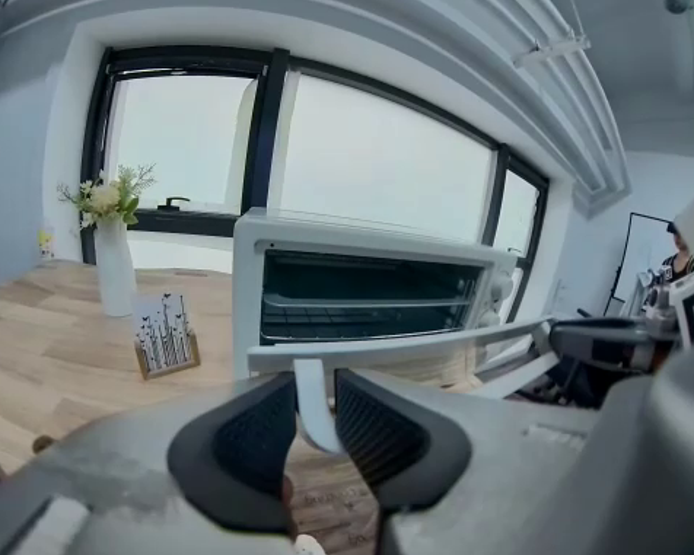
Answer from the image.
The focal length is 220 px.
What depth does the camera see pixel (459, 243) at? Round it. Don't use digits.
Eleven inches
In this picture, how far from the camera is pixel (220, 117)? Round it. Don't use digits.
Thirty-one inches
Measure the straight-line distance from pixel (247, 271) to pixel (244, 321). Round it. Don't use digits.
Two inches
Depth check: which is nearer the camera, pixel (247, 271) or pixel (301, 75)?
Pixel (247, 271)
